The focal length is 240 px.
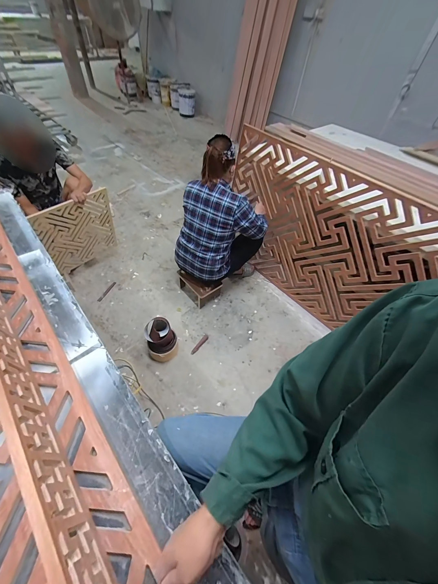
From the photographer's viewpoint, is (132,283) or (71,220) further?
(132,283)

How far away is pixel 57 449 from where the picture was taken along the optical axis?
465 mm

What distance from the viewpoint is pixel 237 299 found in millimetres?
1754

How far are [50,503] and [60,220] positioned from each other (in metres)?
1.410

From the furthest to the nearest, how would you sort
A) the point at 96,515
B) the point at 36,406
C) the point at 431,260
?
1. the point at 431,260
2. the point at 36,406
3. the point at 96,515

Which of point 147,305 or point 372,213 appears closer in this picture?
point 372,213

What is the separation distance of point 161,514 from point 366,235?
4.478 feet

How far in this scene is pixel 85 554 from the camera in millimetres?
353

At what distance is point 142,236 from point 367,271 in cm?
172.7

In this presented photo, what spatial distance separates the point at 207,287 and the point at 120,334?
2.071 feet

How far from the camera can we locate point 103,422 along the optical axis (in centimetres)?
53.4

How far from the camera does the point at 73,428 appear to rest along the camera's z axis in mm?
511

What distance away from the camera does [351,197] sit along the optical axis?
1.207 m

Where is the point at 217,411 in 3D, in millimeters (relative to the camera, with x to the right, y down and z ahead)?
(-5, 644, 1280)

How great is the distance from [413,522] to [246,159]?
1.774 meters

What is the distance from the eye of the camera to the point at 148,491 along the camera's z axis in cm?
46.8

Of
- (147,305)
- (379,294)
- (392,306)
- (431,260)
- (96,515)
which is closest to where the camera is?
(392,306)

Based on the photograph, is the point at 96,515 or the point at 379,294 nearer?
the point at 96,515

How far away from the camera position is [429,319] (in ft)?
0.642

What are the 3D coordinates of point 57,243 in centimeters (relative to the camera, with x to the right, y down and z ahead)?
(-98.8, -29.6, 145.6)

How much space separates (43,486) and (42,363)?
0.310m

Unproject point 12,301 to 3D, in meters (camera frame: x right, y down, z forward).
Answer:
(-0.604, 0.029, 0.695)

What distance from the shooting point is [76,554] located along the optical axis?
34.3 centimetres
